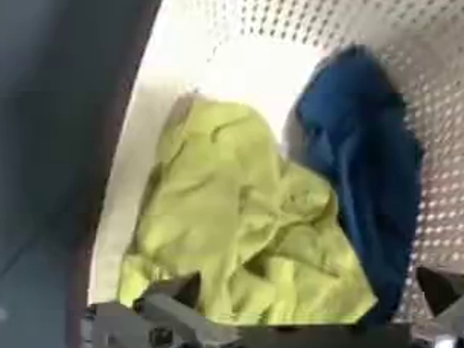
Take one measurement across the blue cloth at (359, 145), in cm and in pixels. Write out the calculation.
Real size ≈ 25.4 cm
Edge pixels: (325, 62), (409, 269)
Size in pixels = √((409 - 325)² + (269 - 62)²) = 223 px
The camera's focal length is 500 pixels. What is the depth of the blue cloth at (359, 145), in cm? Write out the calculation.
Depth = focal length · real size / size in pixels = 500 · 25.4 / 223 = 57.0 cm
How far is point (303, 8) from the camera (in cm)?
53.2
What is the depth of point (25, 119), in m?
0.549
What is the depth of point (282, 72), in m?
0.582
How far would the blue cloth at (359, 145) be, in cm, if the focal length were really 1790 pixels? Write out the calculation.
Depth = focal length · real size / size in pixels = 1790 · 25.4 / 223 = 203.9 cm
